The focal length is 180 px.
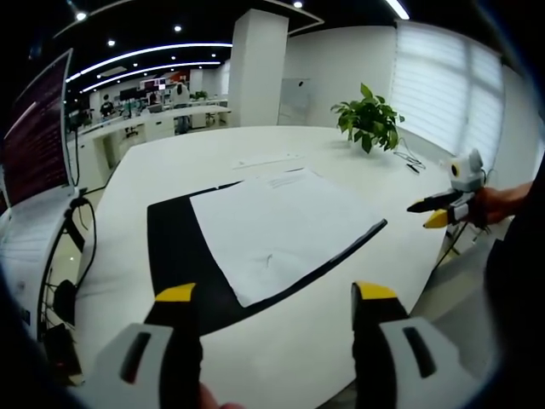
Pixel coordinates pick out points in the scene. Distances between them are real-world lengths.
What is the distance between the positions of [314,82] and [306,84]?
15.5 cm

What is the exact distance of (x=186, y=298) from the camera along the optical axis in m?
0.077

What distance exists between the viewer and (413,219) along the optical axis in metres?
0.403

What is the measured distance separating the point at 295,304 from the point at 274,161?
1.627 feet

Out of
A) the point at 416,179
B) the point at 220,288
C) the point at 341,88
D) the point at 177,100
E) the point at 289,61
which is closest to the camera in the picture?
the point at 220,288

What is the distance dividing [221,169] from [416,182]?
85.6cm

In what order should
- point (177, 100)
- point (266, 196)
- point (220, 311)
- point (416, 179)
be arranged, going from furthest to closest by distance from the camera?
point (177, 100), point (416, 179), point (266, 196), point (220, 311)

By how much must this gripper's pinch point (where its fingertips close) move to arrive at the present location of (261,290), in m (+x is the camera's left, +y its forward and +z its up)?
(0.022, 0.111, -0.060)

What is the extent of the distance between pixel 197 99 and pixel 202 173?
539.5cm

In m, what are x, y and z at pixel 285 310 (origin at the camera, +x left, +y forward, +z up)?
(-0.015, 0.209, -0.141)

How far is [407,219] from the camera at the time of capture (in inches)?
15.82

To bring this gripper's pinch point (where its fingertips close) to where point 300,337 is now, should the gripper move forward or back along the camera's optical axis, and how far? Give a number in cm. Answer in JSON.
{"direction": "forward", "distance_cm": 6.1}

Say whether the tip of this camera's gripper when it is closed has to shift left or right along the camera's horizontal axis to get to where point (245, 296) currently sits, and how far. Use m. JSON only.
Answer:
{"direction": "left", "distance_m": 0.043}

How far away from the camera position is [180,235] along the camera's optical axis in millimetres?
297

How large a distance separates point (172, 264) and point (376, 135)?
100.8cm

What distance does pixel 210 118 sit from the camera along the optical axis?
14.606 feet

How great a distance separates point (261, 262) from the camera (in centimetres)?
26.7

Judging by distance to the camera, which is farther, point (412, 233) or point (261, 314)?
point (412, 233)

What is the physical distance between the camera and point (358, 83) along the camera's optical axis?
206.5 cm

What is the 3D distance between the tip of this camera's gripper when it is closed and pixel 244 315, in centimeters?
12.6

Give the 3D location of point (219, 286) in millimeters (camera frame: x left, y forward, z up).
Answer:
(79, 228, -117)

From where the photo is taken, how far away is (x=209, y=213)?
1.160 feet

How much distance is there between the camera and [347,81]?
2192mm

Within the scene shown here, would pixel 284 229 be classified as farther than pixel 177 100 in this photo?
No

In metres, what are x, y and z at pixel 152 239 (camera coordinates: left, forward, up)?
(0.230, 0.277, -0.065)

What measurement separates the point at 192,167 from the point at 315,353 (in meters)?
0.579
